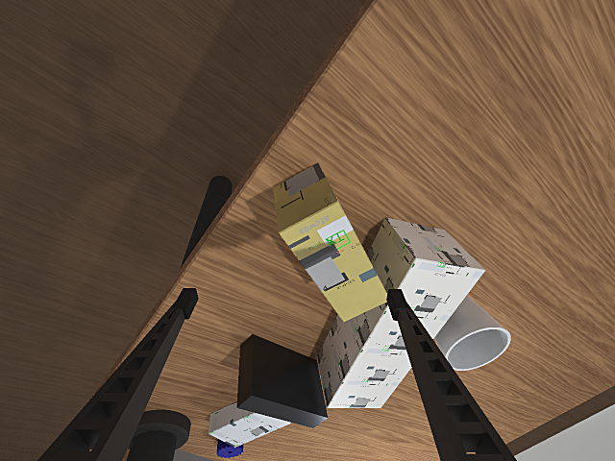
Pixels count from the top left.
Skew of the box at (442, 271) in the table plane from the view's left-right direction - 73 degrees
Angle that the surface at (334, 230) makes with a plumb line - 90 degrees
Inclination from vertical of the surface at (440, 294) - 90 degrees
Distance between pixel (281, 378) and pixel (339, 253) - 8.1 inches
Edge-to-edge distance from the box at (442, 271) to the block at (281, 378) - 0.2 inches
